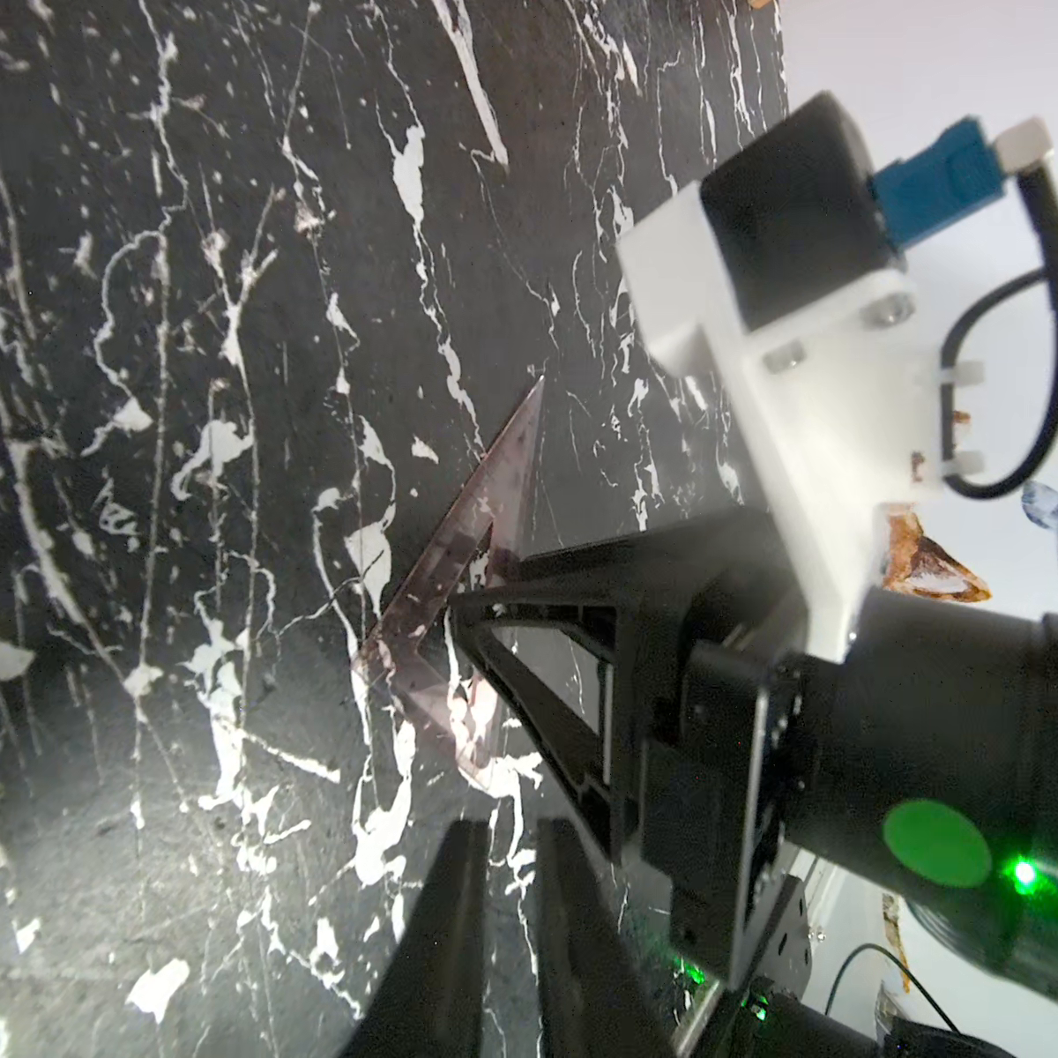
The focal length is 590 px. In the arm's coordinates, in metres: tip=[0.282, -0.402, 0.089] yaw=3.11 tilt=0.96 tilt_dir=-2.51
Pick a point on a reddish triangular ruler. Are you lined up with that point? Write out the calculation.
Reddish triangular ruler: at (486, 516)
Where the gripper would land if lowered straight down: (282, 747)
Gap right in the picture ~ 0.069 m
Gap up in the picture ~ 0.056 m
Picture right, in the arm's axes = (cos(yaw), sin(yaw)) = (cos(3.11), sin(3.11)) = (-1.000, 0.032)
Picture up, in the arm's axes = (-sin(yaw), cos(yaw)) = (-0.032, -1.000)
Move = gap right * picture right + gap up * picture up = 0.069 * (-1.000, 0.032) + 0.056 * (-0.032, -1.000) = (-0.071, -0.054) m
Target = tip + move = (0.282, -0.402) + (-0.071, -0.054) = (0.211, -0.456) m
Length of the move = sqrt((-0.071)**2 + (-0.054)**2) = 0.089 m
Lined up (within 0.02 m)? 0.089 >= 0.02, so no
